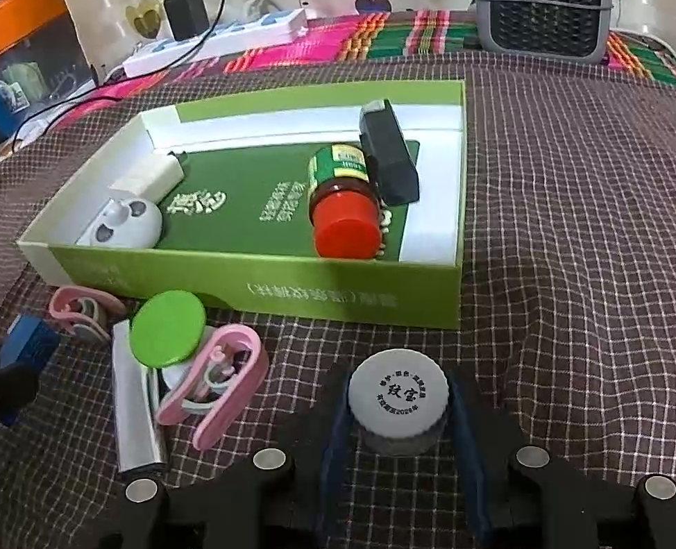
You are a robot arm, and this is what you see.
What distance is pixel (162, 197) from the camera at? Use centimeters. 24.7cm
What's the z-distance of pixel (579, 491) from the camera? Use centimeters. 6.1cm
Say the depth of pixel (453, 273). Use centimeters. 13.1cm
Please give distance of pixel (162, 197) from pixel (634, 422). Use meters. 0.267m
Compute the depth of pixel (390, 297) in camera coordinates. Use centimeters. 14.7cm
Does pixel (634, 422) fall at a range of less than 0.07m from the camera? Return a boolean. false
